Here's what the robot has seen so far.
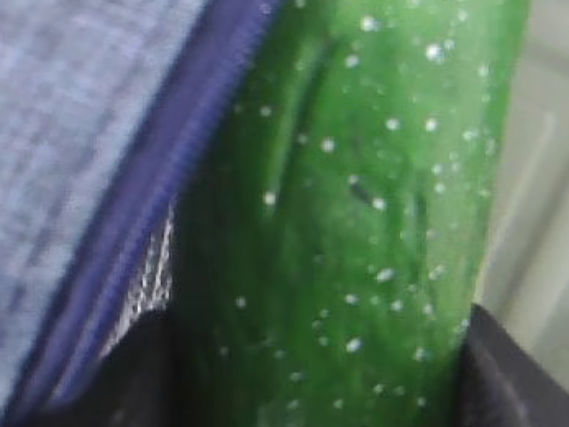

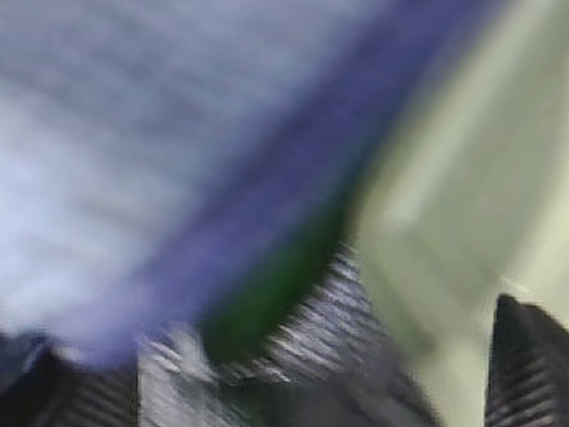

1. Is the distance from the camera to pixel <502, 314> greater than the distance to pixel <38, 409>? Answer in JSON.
{"result": true}
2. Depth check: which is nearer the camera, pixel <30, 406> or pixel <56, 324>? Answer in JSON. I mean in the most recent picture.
{"result": "pixel <30, 406>"}
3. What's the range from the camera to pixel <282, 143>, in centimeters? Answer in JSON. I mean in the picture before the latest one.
{"result_cm": 8.9}
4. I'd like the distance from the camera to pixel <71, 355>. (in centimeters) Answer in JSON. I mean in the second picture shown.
{"result_cm": 10.0}
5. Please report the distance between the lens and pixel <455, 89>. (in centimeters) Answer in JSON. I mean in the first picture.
{"result_cm": 8.9}
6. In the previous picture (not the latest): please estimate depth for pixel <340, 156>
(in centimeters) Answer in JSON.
{"result_cm": 8.8}
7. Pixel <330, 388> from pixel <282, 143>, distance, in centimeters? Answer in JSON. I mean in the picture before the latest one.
{"result_cm": 2.9}
